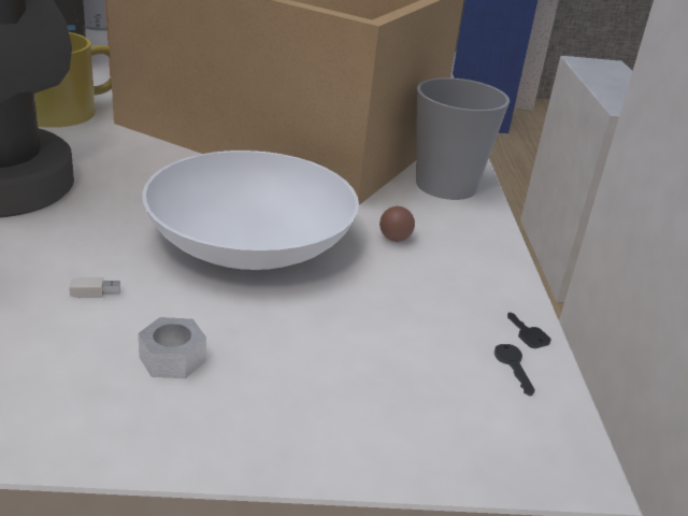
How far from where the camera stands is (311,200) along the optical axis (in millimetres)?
708

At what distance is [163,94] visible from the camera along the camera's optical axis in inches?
31.59

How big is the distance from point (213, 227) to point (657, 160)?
2.550ft

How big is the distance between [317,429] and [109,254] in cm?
25.0

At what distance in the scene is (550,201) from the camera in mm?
2358

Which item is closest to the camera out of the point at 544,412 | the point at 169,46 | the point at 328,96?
the point at 544,412

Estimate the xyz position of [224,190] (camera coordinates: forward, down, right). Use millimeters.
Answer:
(713, -61, -108)

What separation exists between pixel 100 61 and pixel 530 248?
1.753m

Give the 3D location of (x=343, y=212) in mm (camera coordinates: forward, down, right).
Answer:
(674, -39, 0)

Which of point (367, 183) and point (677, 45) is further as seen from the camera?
point (677, 45)

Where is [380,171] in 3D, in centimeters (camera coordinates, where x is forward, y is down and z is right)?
(76.7, -8.4, 3.5)

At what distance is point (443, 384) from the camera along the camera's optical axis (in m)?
0.536

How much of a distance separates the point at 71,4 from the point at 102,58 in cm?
9.9

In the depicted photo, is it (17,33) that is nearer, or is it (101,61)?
(17,33)

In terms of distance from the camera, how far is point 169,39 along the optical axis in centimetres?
76.9

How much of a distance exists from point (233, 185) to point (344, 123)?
115 mm

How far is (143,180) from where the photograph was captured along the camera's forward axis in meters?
0.749

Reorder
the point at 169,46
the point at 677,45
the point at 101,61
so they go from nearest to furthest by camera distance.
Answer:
the point at 169,46, the point at 101,61, the point at 677,45

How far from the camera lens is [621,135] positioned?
1316mm

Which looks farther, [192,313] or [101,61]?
[101,61]

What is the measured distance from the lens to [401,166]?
81.5 centimetres

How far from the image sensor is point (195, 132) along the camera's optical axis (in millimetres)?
804

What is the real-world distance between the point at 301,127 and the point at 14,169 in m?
0.253
